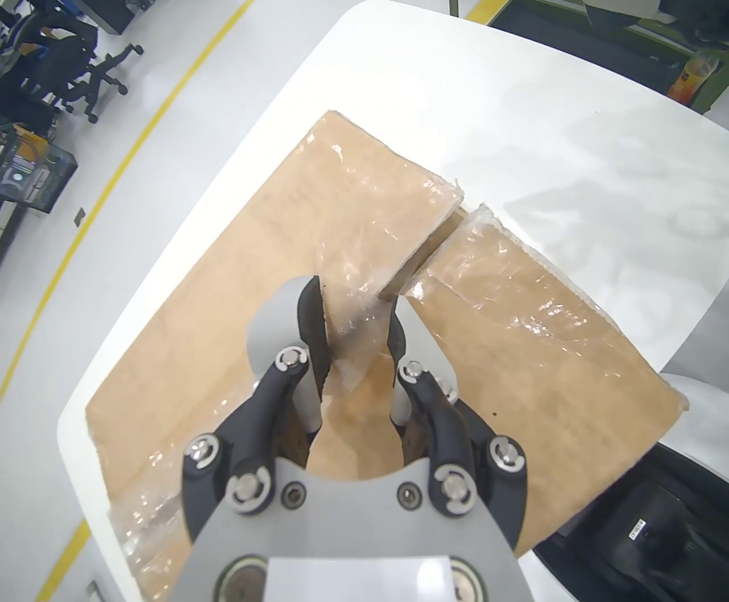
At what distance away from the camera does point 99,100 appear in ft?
6.384

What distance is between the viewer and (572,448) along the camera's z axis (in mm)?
106

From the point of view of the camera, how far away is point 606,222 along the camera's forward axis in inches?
9.98

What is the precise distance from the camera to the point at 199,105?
150.5 cm

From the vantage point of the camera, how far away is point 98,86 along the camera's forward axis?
1828mm

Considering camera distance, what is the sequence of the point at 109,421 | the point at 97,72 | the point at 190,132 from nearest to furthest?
the point at 109,421, the point at 190,132, the point at 97,72

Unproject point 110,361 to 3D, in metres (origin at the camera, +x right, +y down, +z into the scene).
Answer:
(-0.440, 0.103, 0.466)

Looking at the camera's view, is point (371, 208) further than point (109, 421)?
No

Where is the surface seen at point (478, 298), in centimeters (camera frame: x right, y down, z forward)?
(5.5, -0.2, 12.1)

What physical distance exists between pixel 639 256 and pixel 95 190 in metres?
2.603

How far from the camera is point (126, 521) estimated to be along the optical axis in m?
0.167

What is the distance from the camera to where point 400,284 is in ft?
0.443

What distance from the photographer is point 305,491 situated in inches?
2.38

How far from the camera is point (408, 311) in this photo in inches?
4.53

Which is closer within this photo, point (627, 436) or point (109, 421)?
point (627, 436)

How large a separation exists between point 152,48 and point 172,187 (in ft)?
4.680

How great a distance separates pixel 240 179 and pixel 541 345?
454 mm

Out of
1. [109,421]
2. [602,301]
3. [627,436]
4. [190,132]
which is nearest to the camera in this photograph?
[627,436]

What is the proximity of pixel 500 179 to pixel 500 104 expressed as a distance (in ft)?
0.322

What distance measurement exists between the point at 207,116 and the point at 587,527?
218.9 centimetres

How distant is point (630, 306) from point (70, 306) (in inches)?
95.90

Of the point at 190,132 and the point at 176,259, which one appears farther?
the point at 190,132

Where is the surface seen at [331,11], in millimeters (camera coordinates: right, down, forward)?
(-121, -1517, 1310)
